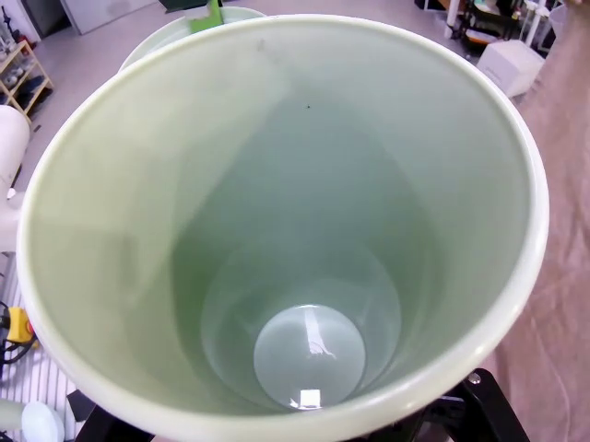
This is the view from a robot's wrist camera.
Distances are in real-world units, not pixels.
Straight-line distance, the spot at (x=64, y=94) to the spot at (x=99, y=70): 36.8 centimeters.
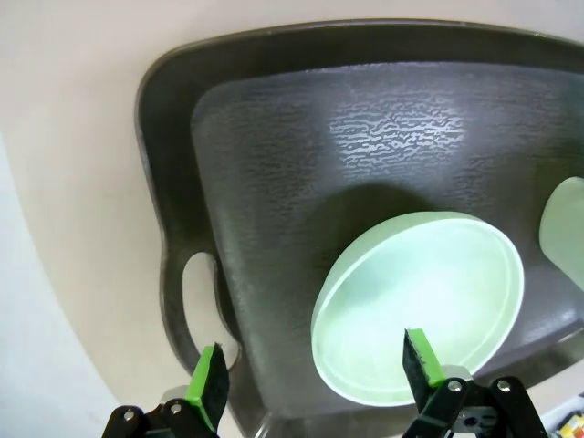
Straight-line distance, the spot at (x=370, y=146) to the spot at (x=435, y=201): 5.8 centimeters.
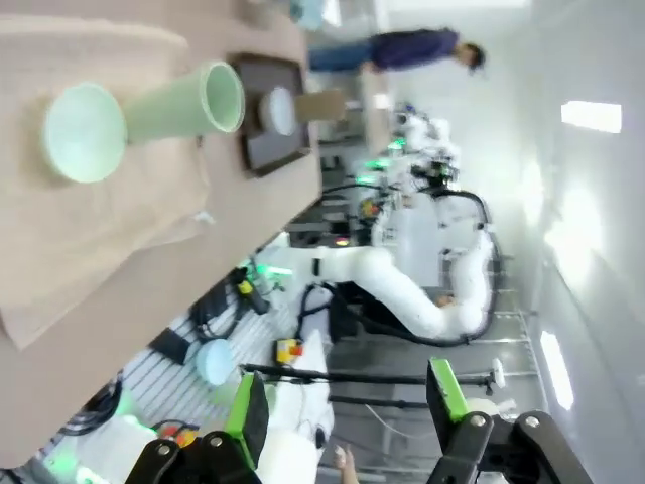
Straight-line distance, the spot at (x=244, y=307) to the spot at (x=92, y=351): 75.3 centimeters.
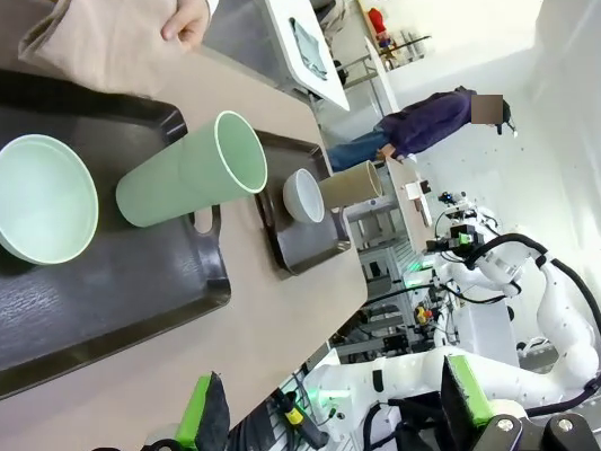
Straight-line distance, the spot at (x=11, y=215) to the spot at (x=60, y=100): 17.8 centimeters.
